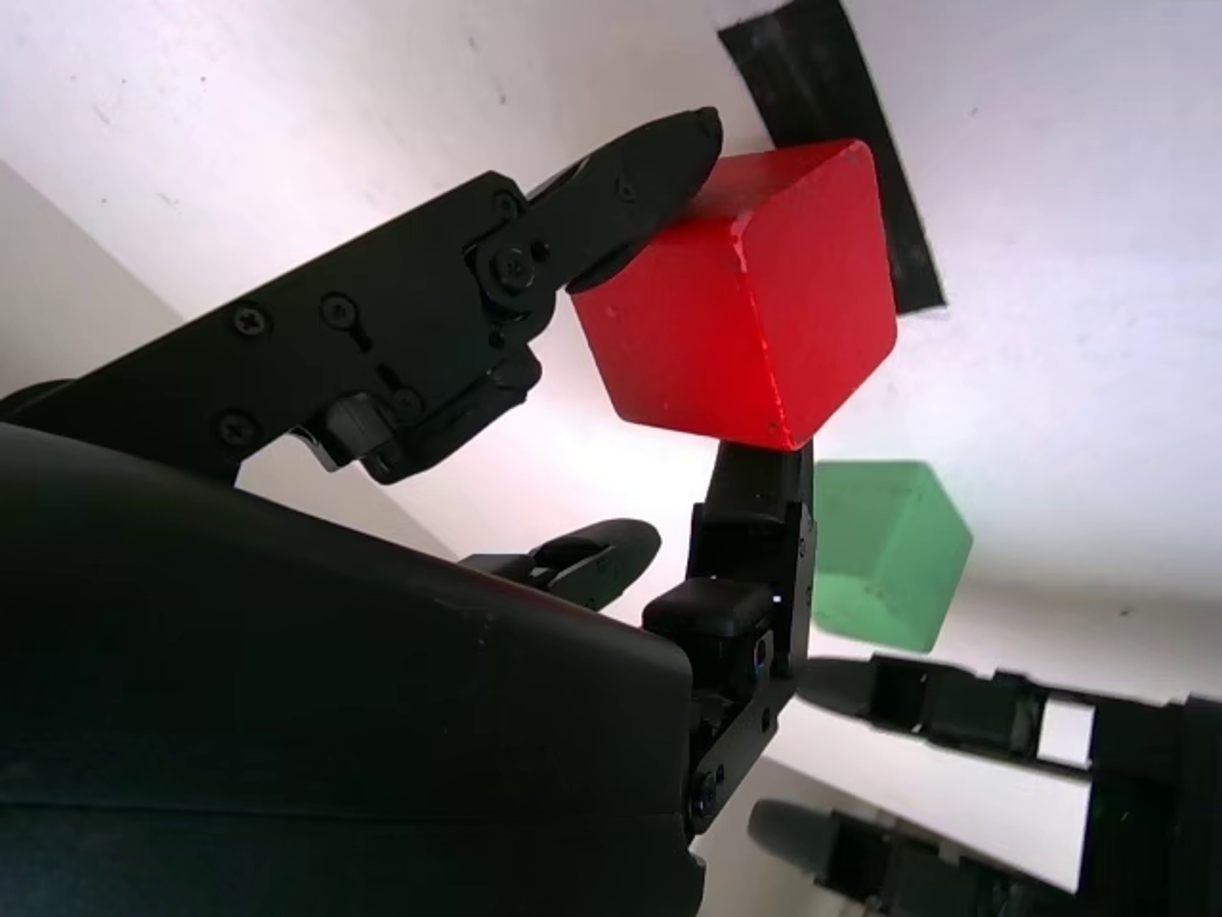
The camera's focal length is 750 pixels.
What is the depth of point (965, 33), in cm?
14.0
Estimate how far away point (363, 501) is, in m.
0.802
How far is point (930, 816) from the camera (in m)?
0.674
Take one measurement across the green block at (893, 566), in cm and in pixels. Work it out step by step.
Physical size ≈ 6.7 cm
Edges: (892, 648), (895, 461)
Size in the image = √((895 - 892)² + (648 - 461)²) = 187 px
